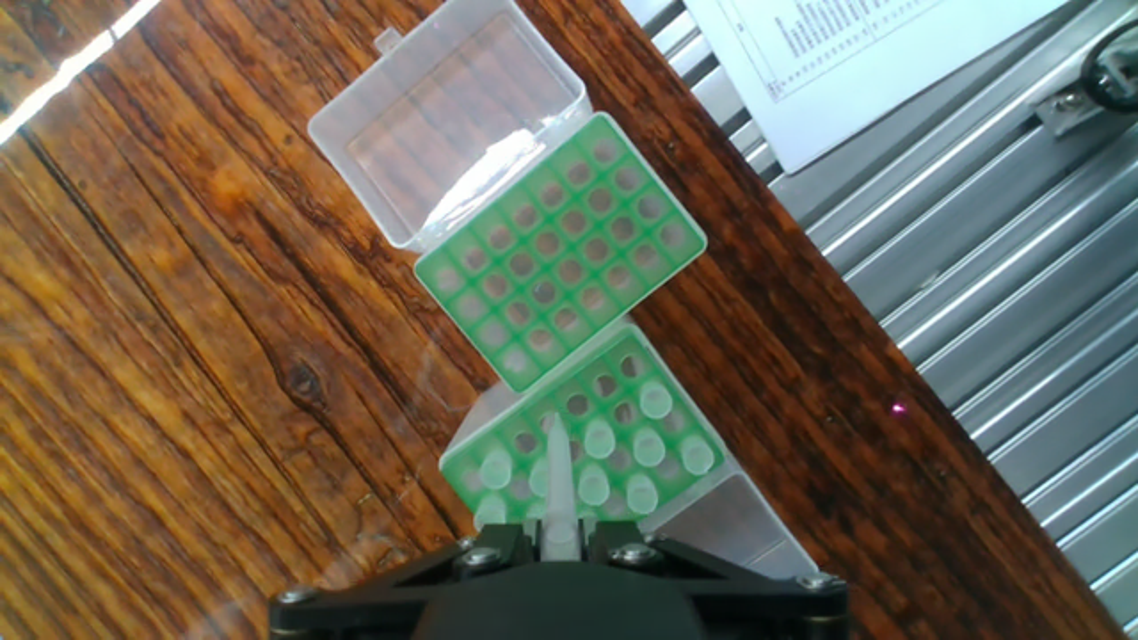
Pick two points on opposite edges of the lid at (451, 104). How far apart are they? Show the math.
True span ≈ 13.3 cm
Edges: (350, 187), (539, 33)
Apparent span = √((539 − 350)² + (187 − 33)²) = 244 px
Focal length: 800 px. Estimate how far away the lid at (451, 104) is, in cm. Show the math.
Distance = focal length × true span ÷ apparent span = 800 × 13.3 ÷ 244 = 43.6 cm
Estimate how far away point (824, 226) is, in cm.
52.5
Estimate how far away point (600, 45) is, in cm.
51.2
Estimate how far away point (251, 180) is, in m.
0.526
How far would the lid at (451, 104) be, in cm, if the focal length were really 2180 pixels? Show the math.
Distance = focal length × true span ÷ apparent span = 2180 × 13.3 ÷ 244 = 118.8 cm
